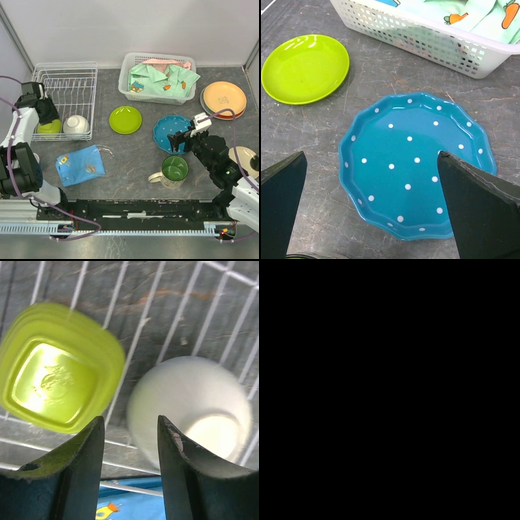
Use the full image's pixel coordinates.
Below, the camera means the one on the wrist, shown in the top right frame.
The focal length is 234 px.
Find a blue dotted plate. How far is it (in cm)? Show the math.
Location: (409, 135)
Edge pixels: (371, 223), (454, 103)
Apparent size = √((454 - 371)² + (223 - 103)²) = 146 px
Actual size ≈ 19.5 cm
Depth = focal length · actual size / apparent size = 234 · 19.5 / 146 = 31.3 cm
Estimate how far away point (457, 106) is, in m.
0.32
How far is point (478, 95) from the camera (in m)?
0.36
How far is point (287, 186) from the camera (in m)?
0.12
